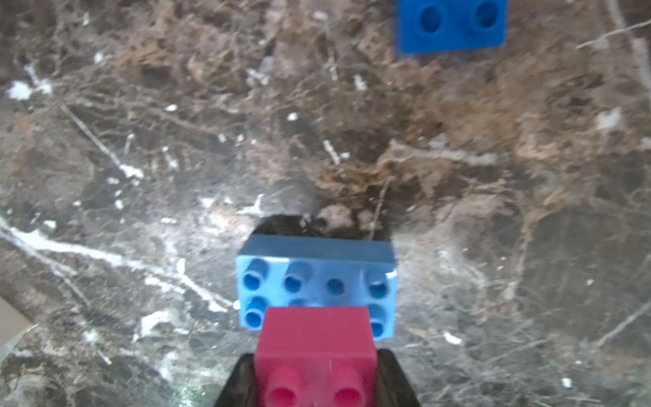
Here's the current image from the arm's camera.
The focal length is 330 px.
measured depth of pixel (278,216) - 14.4 centimeters
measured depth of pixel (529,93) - 12.2 centimeters
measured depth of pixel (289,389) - 8.8 centimeters
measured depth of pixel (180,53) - 12.6 centimeters
